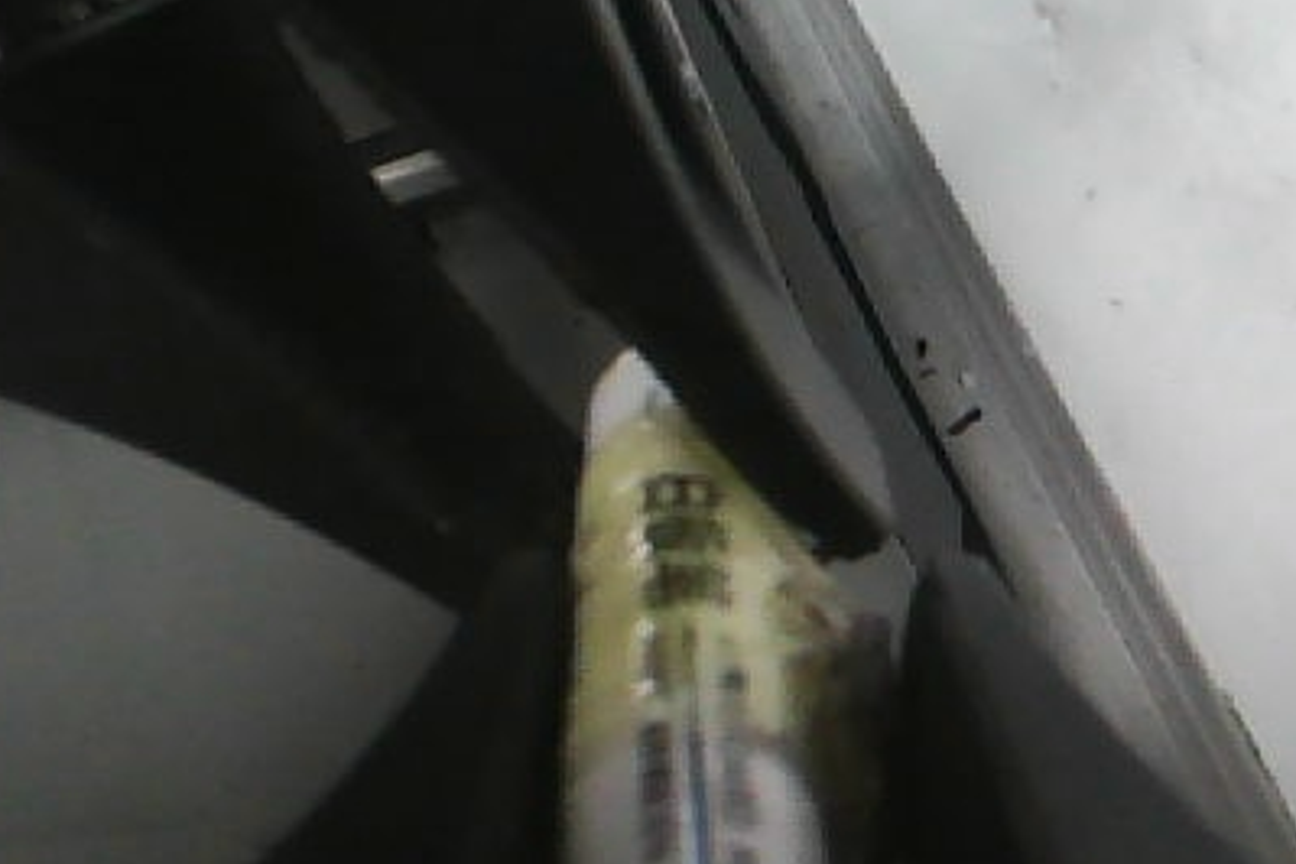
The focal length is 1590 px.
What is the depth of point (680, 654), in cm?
9.4
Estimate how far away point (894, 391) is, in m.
0.237
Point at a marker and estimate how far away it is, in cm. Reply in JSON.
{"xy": [686, 800], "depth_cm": 8.4}
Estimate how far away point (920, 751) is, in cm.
9.8
